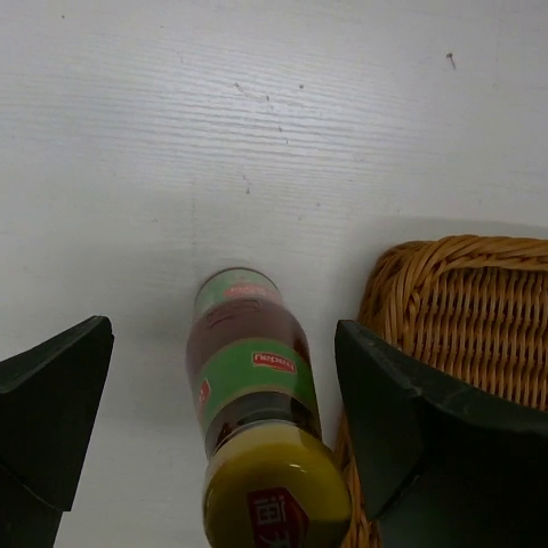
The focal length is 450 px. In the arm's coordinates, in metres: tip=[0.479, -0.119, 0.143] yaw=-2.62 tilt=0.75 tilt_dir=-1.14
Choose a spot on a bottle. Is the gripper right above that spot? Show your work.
Bottle: at (276, 491)
Where the gripper would land: (217, 309)
Error right in the image: about 0.010 m
Error up in the image: about -0.021 m
Image right, in the arm's axes = (cos(yaw), sin(yaw)) = (cos(-2.62), sin(-2.62)) = (-0.867, -0.498)
Image up, in the arm's axes = (-sin(yaw), cos(yaw)) = (0.498, -0.867)
Move = error right * image right + error up * image up = 0.010 * (-0.867, -0.498) + (-0.021) * (0.498, -0.867) = (-0.019, 0.013) m
New position = tip + move = (0.479, -0.119) + (-0.019, 0.013) = (0.460, -0.106) m
Length of the move = sqrt((-0.019)^2 + 0.013^2) = 0.023 m
Lined up (within 0.02 m)? 0.023 >= 0.02, so no
